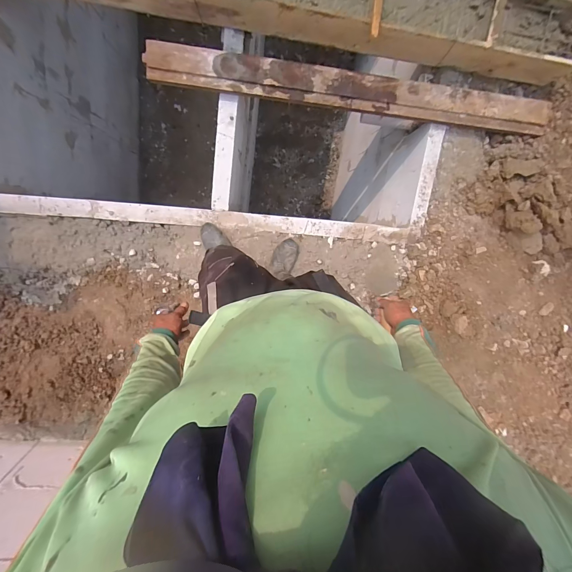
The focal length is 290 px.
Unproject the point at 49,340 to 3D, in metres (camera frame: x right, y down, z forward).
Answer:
(-0.978, 0.226, 1.198)

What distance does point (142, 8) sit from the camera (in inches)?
40.36

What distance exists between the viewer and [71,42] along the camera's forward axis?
5.052ft

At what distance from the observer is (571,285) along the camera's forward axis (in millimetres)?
1332

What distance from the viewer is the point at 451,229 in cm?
134.4

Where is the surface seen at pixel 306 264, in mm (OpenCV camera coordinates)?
(92, -98, 1338)

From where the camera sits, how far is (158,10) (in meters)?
1.022

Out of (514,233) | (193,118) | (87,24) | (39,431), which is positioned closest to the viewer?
(39,431)

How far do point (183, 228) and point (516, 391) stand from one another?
1.662m

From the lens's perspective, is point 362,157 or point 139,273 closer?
point 139,273

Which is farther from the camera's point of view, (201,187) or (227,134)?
(201,187)

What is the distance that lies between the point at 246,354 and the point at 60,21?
2.113 meters

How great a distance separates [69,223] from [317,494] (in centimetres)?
145.7

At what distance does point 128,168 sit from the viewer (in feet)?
7.362

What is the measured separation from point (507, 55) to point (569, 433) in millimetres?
1618

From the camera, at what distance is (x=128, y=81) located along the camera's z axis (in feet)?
7.018

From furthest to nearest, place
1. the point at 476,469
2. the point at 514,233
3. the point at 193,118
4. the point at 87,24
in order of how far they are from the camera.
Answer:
the point at 193,118, the point at 87,24, the point at 514,233, the point at 476,469

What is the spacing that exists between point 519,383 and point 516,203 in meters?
0.806

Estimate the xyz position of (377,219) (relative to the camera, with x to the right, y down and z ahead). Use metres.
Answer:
(0.531, -0.383, 1.678)

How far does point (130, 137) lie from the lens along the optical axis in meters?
2.256

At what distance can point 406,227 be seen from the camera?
4.509 ft

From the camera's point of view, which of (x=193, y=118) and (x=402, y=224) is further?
(x=193, y=118)

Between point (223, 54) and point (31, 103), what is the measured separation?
3.196 ft
